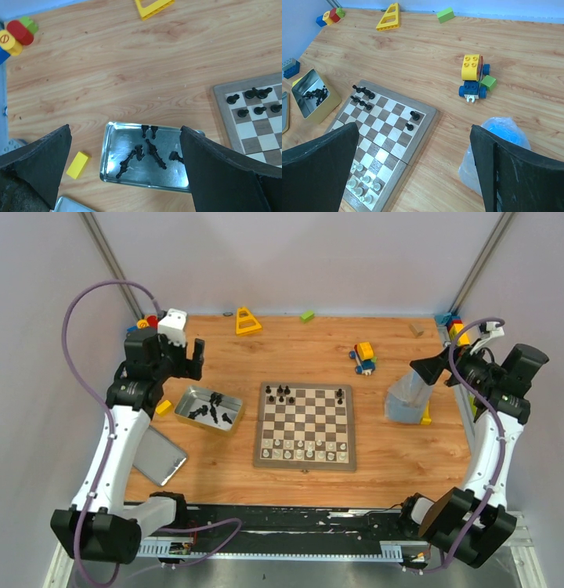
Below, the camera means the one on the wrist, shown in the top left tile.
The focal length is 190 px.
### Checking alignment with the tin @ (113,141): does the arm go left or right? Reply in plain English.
Aligning the TCP with the tin @ (113,141) requires a shift to the left.

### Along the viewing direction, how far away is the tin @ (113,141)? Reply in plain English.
The depth of the tin @ (113,141) is 405 millimetres.

